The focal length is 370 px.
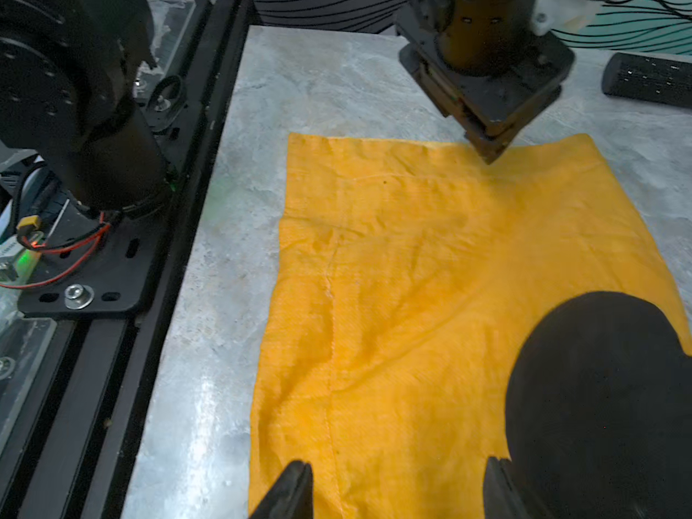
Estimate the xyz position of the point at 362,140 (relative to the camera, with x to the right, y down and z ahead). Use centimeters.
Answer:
(1.7, -9.7, 32.9)

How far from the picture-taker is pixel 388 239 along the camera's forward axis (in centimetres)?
26.8

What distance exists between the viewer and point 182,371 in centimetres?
23.5

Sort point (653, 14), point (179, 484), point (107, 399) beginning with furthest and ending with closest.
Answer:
point (653, 14), point (107, 399), point (179, 484)

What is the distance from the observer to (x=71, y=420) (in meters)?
0.22

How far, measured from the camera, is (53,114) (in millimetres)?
207

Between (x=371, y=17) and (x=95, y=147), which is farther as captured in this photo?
(x=371, y=17)

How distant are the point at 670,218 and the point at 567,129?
0.403ft

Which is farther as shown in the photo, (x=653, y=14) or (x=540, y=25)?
(x=653, y=14)

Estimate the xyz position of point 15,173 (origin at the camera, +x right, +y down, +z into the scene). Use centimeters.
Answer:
(-22.4, -5.4, 28.5)

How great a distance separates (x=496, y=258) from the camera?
0.26 m

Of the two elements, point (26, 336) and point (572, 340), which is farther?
point (26, 336)

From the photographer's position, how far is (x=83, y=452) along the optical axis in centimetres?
21.1

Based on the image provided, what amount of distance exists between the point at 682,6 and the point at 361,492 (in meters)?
0.70

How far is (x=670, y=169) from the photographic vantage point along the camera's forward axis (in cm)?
31.6

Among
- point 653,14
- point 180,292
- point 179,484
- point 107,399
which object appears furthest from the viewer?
point 653,14

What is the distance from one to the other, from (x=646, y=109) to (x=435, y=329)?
0.36 m

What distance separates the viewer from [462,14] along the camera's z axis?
193mm

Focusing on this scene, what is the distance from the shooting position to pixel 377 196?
0.29 m

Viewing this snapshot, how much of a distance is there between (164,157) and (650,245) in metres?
0.36

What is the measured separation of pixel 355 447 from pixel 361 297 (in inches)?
3.36

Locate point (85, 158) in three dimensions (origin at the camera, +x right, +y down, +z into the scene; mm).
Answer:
(-151, -55, 239)

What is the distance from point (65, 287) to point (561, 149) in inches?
15.35
